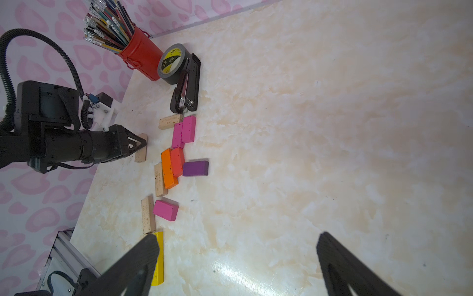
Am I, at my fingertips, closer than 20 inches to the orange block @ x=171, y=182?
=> Yes
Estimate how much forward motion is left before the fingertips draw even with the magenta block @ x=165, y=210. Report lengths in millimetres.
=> Approx. 206 millimetres.
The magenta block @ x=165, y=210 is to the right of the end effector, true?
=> No
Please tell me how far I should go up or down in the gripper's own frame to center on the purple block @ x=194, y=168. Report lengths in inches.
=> Go 4.3 inches down.
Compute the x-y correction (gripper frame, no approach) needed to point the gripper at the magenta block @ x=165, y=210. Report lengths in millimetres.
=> It's 155 millimetres left and 189 millimetres down.
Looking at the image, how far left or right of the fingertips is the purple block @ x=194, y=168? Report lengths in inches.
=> Roughly 3.5 inches left.
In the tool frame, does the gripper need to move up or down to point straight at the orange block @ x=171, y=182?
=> It's down.
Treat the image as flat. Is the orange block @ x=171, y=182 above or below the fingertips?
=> The orange block @ x=171, y=182 appears above the fingertips in the image.
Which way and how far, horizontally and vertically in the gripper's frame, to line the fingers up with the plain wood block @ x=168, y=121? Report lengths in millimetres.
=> It's 178 millimetres left and 49 millimetres down.
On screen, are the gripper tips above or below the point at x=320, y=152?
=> In the photo, the gripper tips are below the point at x=320, y=152.
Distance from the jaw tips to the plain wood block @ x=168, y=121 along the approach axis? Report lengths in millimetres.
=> Approximately 357 millimetres.
